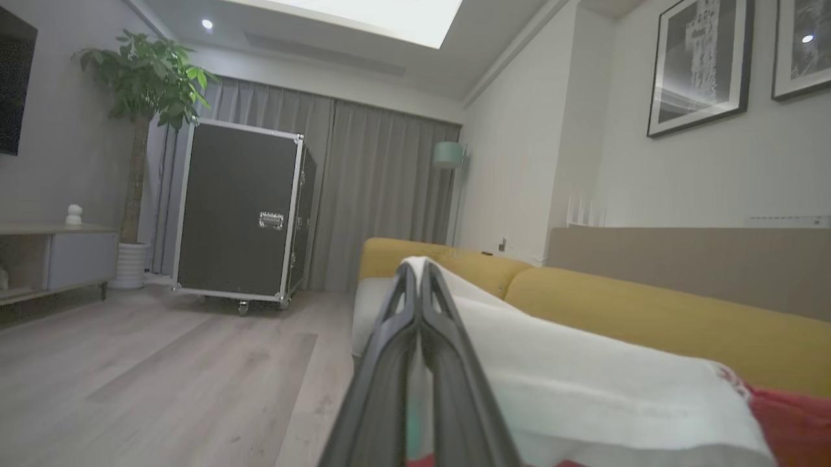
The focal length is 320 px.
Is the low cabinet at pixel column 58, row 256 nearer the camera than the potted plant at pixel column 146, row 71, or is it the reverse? The low cabinet
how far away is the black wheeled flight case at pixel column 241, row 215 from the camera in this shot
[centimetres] 209.9 cm
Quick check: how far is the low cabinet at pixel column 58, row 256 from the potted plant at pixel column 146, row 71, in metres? 1.384 m
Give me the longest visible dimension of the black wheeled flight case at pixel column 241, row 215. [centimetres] 115.5 cm
